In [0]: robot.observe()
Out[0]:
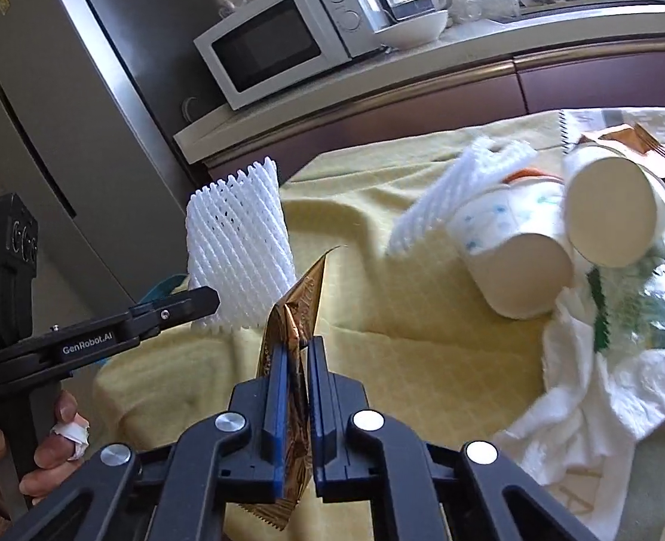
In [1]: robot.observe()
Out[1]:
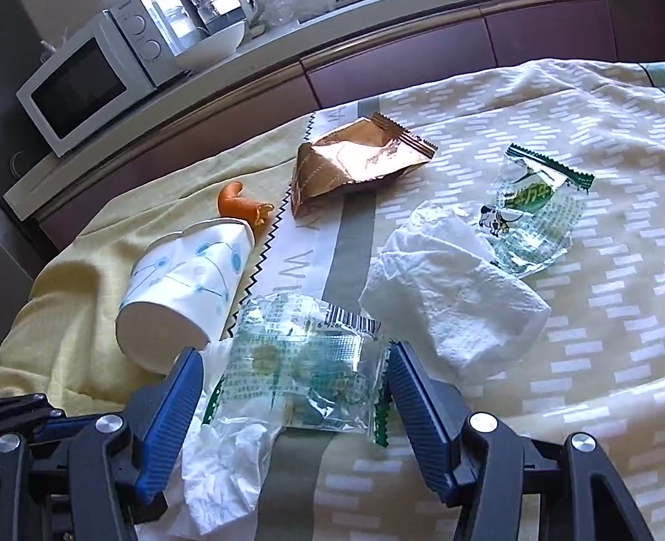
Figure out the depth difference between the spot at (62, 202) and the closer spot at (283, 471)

21.0 inches.

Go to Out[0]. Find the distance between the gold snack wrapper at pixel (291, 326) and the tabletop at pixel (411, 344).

4.3 inches.

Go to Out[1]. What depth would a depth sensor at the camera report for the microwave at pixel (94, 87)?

26.4 inches.

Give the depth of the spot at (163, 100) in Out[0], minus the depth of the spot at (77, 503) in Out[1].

29.3 inches.

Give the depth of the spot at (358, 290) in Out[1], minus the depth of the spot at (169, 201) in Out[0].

-25.0 inches.

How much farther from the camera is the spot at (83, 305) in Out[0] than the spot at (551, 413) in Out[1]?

49.8 inches.

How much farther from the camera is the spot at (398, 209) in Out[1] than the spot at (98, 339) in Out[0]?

2.9 inches.

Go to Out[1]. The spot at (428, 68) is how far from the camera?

21.8 inches.

